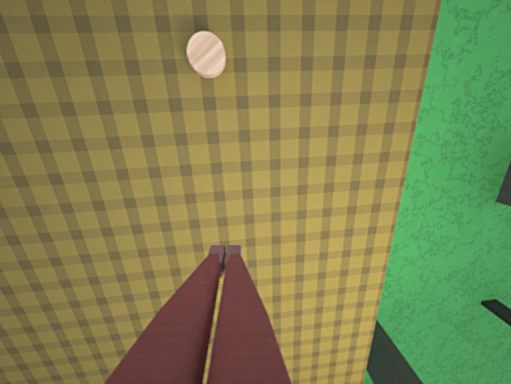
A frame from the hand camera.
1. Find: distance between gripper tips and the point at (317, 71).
Looks like 27.5 cm.
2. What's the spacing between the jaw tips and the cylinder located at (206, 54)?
About 23.3 cm straight-line.
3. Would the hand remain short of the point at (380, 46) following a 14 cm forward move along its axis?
yes
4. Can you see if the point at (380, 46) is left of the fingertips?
no
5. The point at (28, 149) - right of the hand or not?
no
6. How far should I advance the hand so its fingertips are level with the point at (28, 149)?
The point at (28, 149) is 18.9 cm ahead.
